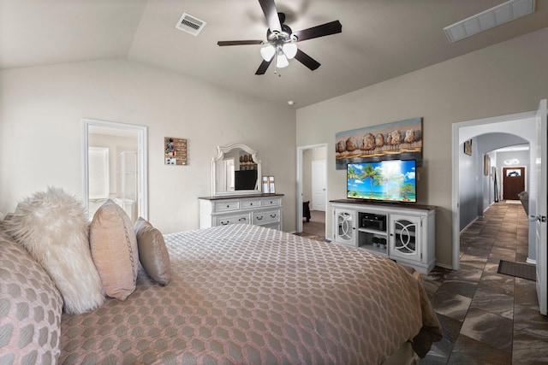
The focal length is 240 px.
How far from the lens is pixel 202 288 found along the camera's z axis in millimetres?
1147

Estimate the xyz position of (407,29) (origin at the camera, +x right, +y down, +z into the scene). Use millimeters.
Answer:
(1411, -1624, 2527)

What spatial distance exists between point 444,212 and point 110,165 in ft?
19.1

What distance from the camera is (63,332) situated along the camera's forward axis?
2.74 ft

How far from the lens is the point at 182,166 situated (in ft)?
12.2

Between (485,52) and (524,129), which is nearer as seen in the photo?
(485,52)

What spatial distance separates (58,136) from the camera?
2.75 m

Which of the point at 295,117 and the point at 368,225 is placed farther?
the point at 295,117

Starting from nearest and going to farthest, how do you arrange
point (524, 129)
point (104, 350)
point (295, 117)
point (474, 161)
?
point (104, 350) → point (524, 129) → point (295, 117) → point (474, 161)

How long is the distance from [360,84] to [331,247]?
3199mm

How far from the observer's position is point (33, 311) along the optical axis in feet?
2.19

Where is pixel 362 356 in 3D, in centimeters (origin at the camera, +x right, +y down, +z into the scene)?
(38, 75, 103)

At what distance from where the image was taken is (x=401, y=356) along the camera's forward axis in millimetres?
1417

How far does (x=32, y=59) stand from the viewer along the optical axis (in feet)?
8.05

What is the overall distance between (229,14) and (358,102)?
8.93ft

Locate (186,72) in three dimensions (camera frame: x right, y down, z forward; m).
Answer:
(-1.33, -1.67, 3.61)

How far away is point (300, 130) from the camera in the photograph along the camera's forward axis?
531cm

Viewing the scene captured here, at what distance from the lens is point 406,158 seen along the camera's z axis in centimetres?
366

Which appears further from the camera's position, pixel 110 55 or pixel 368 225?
pixel 368 225

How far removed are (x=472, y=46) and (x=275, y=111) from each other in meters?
3.17

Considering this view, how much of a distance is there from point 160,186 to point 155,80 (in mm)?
1529

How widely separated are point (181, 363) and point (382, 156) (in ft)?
12.8

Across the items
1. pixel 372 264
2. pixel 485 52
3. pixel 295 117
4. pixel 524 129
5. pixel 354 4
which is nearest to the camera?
pixel 372 264
